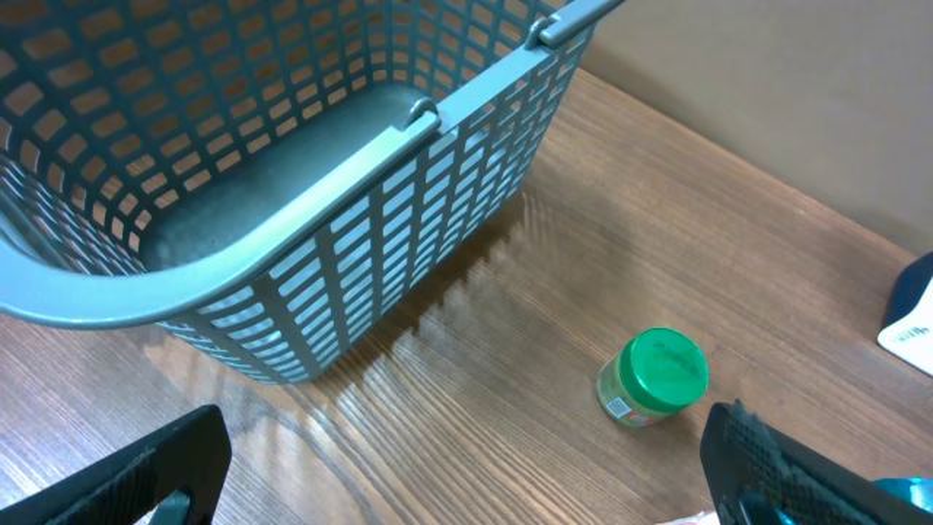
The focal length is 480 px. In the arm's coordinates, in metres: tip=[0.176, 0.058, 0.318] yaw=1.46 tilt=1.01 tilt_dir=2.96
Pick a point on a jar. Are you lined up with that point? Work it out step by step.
Jar: pixel (652, 381)
Where the gripper would land if lowered vertically: (420, 521)
Error right in the picture ≈ 0.173 m
Error up in the picture ≈ 0.096 m
Picture right, in the arm's axes = (cos(yaw), sin(yaw)) = (cos(1.46), sin(1.46)) = (0.111, 0.994)
Picture up, in the arm's axes = (-sin(yaw), cos(yaw)) = (-0.994, 0.111)
Move = error right × picture right + error up × picture up = 0.173 × (0.111, 0.994) + 0.096 × (-0.994, 0.111) = (-0.076, 0.183) m
Target = tip + move = (0.176, 0.058) + (-0.076, 0.183) = (0.100, 0.241) m
Distance to move = √((-0.076)² + 0.183²) = 0.198 m
Lined up (within 0.02 m)? 0.198 ≥ 0.02, so no
